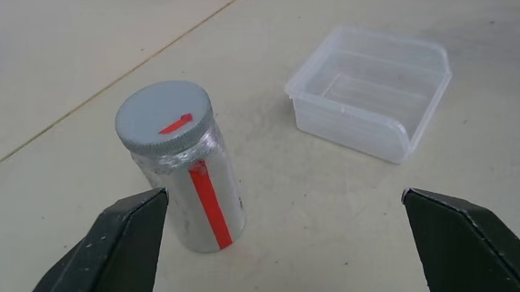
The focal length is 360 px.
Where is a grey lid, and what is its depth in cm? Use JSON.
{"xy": [166, 116], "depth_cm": 17.9}
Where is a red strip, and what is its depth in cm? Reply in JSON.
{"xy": [199, 171], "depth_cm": 18.8}
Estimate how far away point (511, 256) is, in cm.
6.6
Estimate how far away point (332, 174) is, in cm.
26.4
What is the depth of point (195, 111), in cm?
17.9
